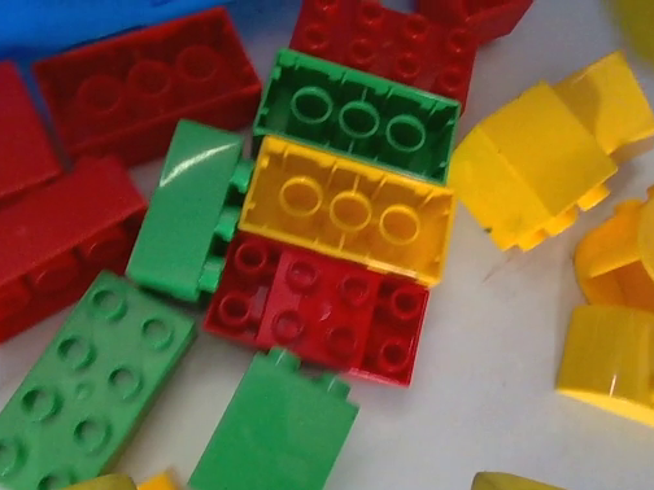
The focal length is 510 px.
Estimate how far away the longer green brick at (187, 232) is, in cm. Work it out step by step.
Real span ≈ 5.0 cm
Edge pixels: (166, 293), (223, 131)
Apparent span = sqrt((223 - 166)^2 + (293 - 131)^2) = 172 px
Distance from the camera = focal length * real span / apparent span = 510 * 5.0 / 172 = 14.8 cm
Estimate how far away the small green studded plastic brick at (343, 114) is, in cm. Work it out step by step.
Real span ≈ 6.3 cm
Edge pixels: (263, 99), (453, 135)
Apparent span = sqrt((453 - 263)^2 + (135 - 99)^2) = 193 px
Distance from the camera = focal length * real span / apparent span = 510 * 6.3 / 193 = 16.6 cm
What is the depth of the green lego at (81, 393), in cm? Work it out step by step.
Real span ≈ 3.2 cm
Edge pixels: (37, 362), (132, 430)
Apparent span = sqrt((132 - 37)^2 + (430 - 362)^2) = 117 px
Distance from the camera = focal length * real span / apparent span = 510 * 3.2 / 117 = 13.9 cm
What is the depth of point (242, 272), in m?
0.150
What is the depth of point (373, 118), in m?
0.165
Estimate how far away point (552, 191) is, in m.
0.157
